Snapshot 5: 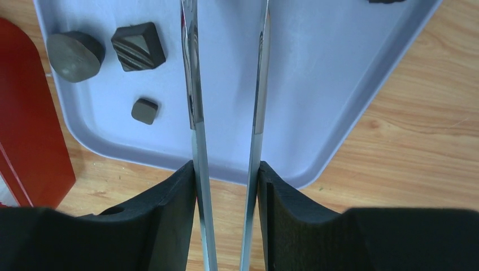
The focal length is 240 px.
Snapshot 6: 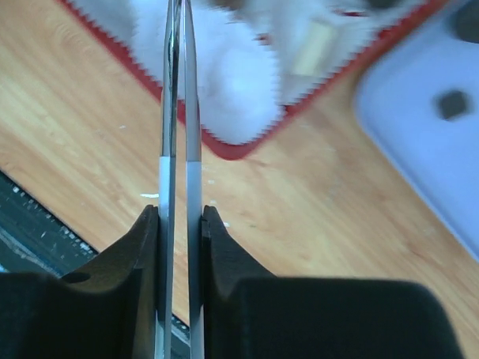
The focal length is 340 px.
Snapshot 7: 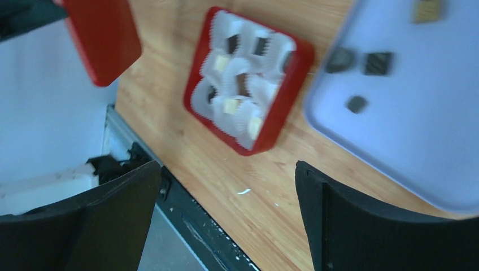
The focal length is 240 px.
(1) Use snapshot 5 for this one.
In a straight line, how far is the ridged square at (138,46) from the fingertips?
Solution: 9.3cm
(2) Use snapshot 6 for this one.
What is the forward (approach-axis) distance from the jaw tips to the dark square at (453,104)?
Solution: 10.9cm
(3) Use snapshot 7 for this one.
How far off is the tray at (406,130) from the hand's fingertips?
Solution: 23.8cm
